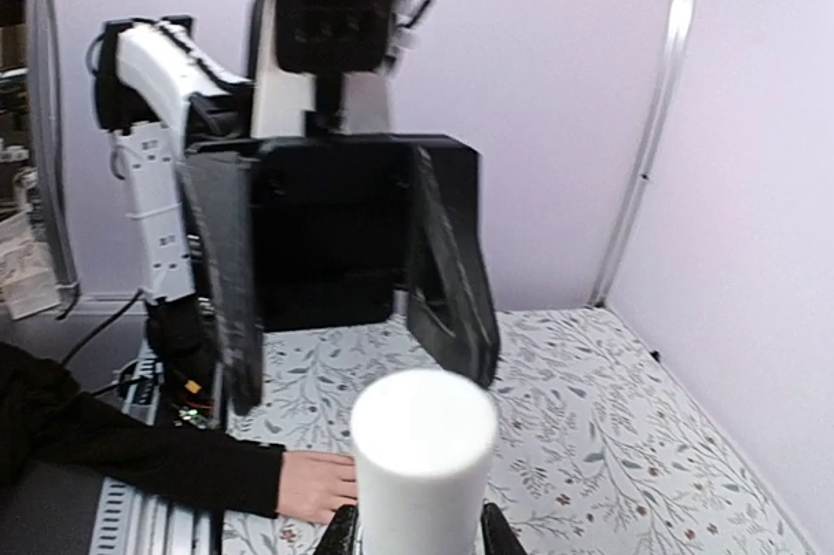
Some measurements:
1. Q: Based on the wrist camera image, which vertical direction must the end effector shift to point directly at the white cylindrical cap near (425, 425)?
Up
